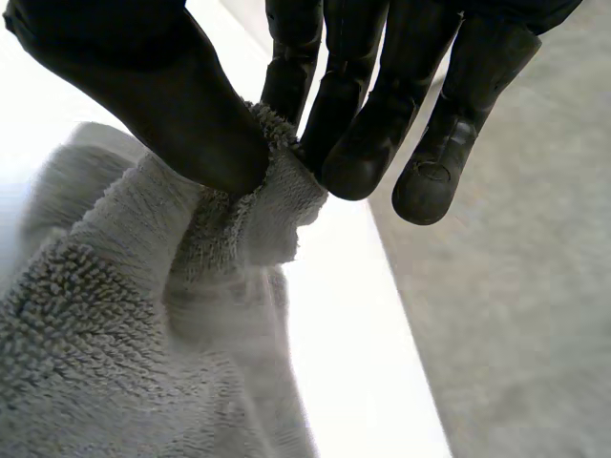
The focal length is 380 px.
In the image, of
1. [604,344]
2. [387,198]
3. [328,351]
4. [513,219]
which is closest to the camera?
[328,351]

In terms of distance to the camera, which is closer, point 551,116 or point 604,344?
point 604,344

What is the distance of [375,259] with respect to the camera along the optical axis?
643mm

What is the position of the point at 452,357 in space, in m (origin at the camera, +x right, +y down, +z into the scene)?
(0.235, 0.204, 0.582)

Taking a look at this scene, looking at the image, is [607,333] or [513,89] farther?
[513,89]

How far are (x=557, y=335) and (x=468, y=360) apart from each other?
0.125 meters

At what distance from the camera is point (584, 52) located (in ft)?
2.102

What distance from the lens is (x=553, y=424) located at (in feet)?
1.590

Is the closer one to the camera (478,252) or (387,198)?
(478,252)

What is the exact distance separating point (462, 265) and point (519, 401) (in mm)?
211

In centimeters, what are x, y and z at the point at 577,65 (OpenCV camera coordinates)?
(47.2, -27.6, 64.0)

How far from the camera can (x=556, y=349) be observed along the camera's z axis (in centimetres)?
51.1

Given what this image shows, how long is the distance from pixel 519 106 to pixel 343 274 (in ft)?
1.548

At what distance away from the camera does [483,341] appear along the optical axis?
56.5cm

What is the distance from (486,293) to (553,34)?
50.0 centimetres

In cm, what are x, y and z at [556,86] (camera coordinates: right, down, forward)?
(44.1, -24.3, 64.6)

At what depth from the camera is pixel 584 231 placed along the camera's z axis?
543mm

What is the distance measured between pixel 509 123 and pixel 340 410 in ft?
1.935

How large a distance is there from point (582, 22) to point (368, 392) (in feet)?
2.419

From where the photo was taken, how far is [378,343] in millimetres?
489

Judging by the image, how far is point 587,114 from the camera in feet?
1.967

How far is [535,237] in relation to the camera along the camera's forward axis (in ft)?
1.893

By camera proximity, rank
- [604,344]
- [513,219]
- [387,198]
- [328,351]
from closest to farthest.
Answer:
1. [328,351]
2. [604,344]
3. [513,219]
4. [387,198]
